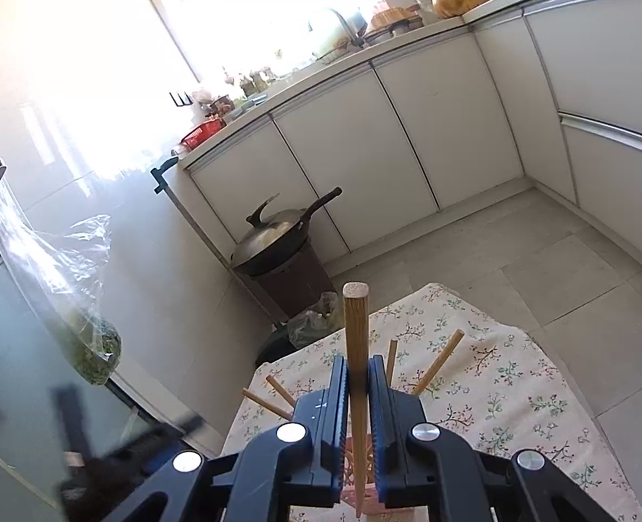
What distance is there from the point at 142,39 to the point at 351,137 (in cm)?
118.3

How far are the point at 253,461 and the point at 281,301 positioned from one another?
115.1cm

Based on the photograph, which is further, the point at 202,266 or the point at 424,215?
the point at 424,215

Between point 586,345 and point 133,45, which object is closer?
point 586,345

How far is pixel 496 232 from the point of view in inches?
44.03

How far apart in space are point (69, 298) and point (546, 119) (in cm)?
120.4

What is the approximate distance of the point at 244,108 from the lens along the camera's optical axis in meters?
1.569

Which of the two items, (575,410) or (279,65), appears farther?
(279,65)

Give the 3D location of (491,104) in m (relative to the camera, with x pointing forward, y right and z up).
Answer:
(1.045, 0.615, 0.604)

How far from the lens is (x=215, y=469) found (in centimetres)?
6.9

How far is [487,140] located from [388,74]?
0.450 metres

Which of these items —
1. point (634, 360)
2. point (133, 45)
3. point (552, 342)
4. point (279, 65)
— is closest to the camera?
point (634, 360)

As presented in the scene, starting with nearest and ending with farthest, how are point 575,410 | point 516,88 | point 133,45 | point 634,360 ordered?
point 575,410
point 634,360
point 516,88
point 133,45

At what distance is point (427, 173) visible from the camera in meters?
1.207

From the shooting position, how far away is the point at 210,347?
3.148ft

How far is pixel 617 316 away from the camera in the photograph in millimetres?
569

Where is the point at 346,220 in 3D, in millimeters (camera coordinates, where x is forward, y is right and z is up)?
(1321, 97, 158)

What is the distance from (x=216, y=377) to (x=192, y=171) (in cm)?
78.9

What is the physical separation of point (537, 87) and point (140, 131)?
1.307 meters

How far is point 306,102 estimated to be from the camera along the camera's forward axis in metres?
1.107

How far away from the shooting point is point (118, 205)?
82.8 cm

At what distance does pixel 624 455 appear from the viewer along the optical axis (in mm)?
339

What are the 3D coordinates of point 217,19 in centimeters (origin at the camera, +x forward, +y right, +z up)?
(145.3, -61.3, 133.9)
